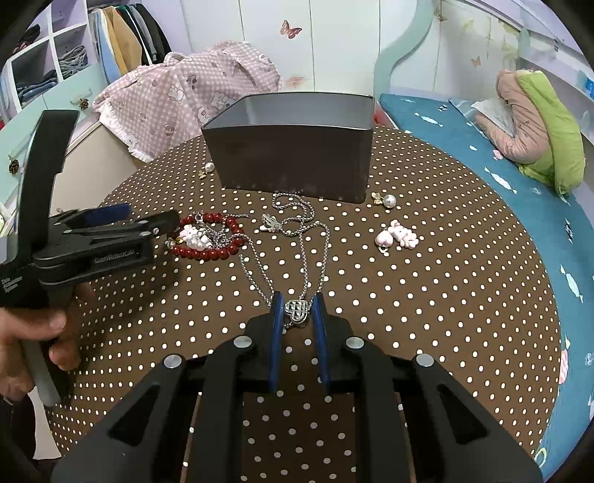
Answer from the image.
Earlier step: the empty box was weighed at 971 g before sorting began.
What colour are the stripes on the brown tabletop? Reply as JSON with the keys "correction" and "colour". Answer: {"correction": "the tabletop has dots, not stripes", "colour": "white"}
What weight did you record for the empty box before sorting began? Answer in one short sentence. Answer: The empty box weighed 971 g.
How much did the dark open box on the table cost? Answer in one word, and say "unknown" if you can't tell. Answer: unknown
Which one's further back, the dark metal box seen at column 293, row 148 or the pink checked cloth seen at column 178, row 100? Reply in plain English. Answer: The pink checked cloth is further.
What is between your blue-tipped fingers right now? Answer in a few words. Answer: part of a silver chain necklace
